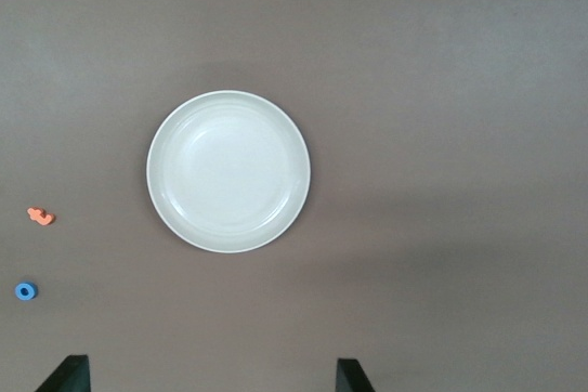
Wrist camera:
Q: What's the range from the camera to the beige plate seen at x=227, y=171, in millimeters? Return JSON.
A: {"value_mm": 529}
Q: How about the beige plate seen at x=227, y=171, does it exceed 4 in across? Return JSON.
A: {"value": true}
